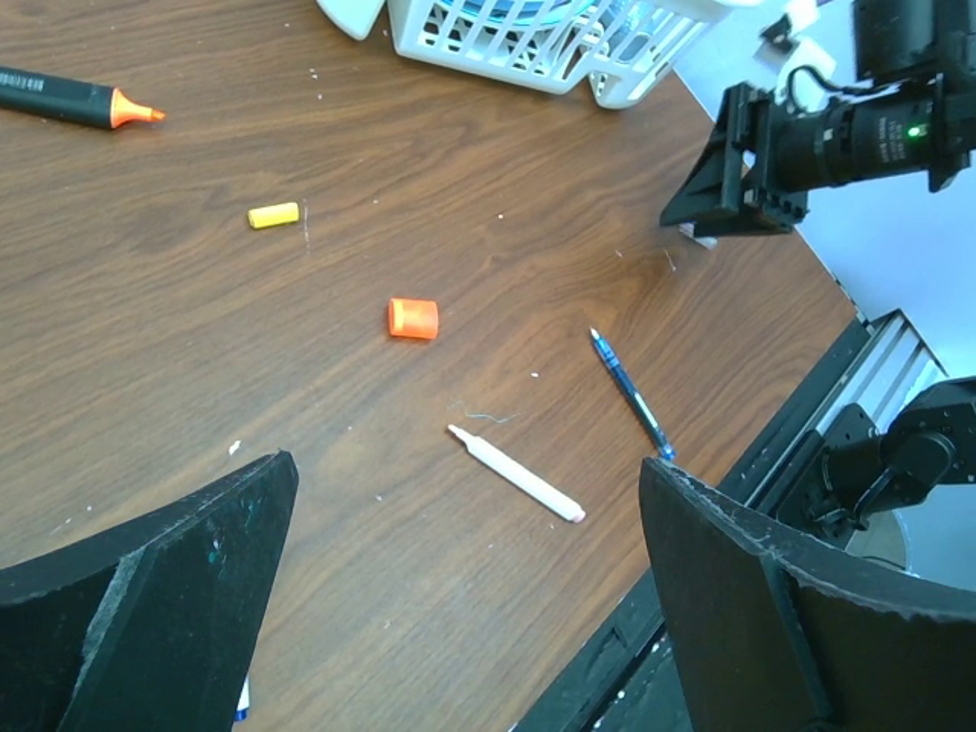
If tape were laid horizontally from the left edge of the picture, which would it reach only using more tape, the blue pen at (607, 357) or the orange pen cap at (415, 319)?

the blue pen

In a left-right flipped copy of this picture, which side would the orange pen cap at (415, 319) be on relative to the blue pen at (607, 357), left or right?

right

